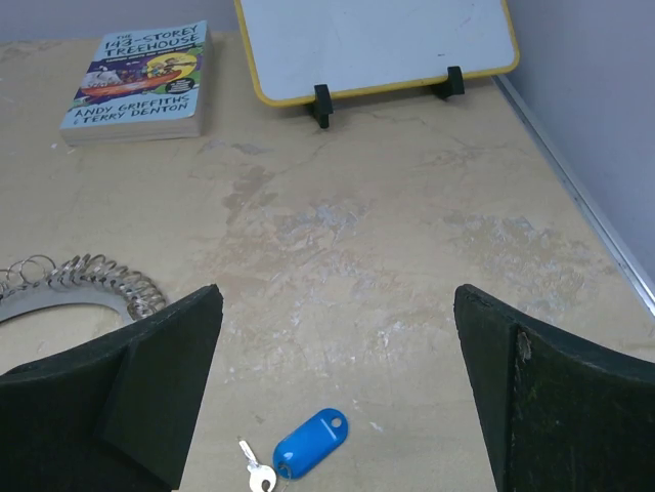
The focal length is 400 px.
Relative to the camera, where is the blue key? Axes are x right, y down, z forward; units are cm.
Answer:
(-0.7, 10.6, 23.2)
Suppose the camera sits at the origin with axes x right, y down, z forward. Where, in cm, is the book?
Answer:
(-20.2, -16.7, 41.8)
